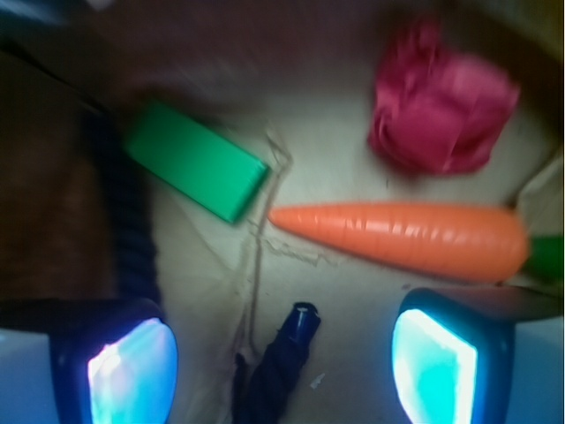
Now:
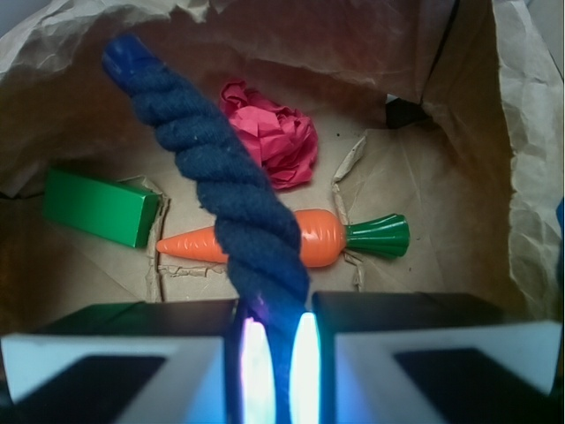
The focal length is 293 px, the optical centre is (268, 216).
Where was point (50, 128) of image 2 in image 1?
[179, 33]
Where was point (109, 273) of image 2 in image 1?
[202, 228]
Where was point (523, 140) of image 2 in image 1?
out of view
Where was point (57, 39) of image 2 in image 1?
out of view
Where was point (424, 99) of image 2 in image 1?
out of view
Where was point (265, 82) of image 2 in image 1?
[461, 40]
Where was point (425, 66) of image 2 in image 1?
out of view
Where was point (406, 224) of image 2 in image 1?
out of view
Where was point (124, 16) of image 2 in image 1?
out of view
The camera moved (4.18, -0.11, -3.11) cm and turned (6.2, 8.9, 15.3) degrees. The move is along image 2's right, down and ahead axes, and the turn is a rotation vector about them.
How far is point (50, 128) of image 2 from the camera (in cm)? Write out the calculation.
Match in image 1: (179, 33)
Lens distortion: too large to triangulate
Estimated depth ~ 13.5 cm
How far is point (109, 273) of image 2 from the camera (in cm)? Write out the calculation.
Match in image 1: (202, 228)
Lens distortion: small
Corrected for the turn = (202, 228) rotated by (-6.2, -8.9, -15.3) degrees = (162, 286)
Parallax in x = 162 - 109 = 53 px
Pixels from centre = 162 - 268 = -106 px
Depth = (focal length * move right - pixels from centre * move ahead) / parallax = (293 * 4.18 - (-106) * (-3.11)) / 53 = (1224.74 - 329.66) / 53 = 895.08 / 53 = 16.9 cm
